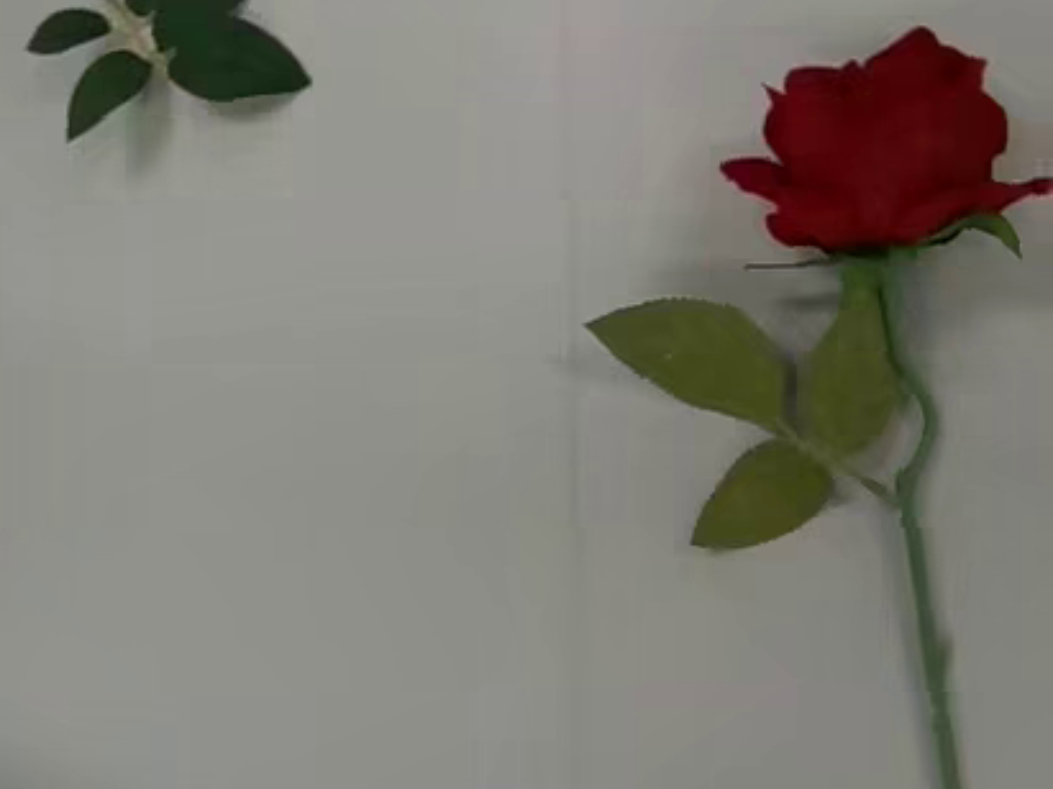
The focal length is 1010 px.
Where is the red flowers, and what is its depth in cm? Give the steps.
Pixel: (880, 147)
Edges: (844, 64), (912, 244)
Span in pixels = √((912 − 844)² + (244 − 64)²) = 192 px
True span ≈ 5.9 cm
Distance = focal length × true span / span in pixels = 1010 × 5.9 / 192 = 31.0 cm
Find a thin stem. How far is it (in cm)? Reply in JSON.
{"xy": [926, 621], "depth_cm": 33.6}
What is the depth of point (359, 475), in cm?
44.2
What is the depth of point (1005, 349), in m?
0.33
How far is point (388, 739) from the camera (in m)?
0.43
